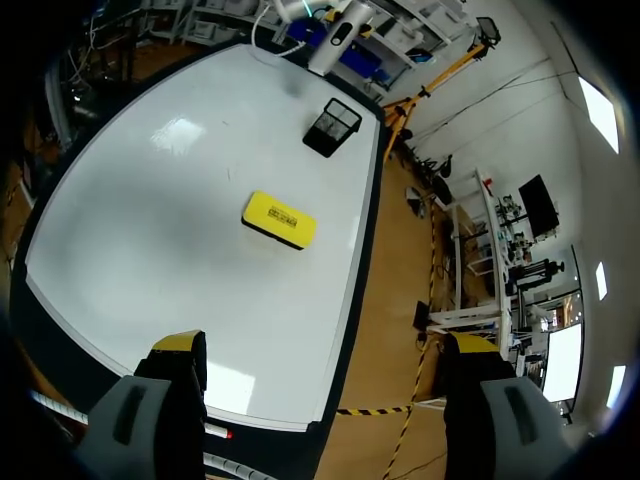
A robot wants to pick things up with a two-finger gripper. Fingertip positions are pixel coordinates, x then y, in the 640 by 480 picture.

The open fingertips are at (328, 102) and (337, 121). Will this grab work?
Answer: Yes

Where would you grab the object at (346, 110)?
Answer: [[316, 113], [352, 139]]

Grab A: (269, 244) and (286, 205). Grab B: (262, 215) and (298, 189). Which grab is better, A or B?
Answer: A

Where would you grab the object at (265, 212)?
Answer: [[273, 251], [291, 204]]

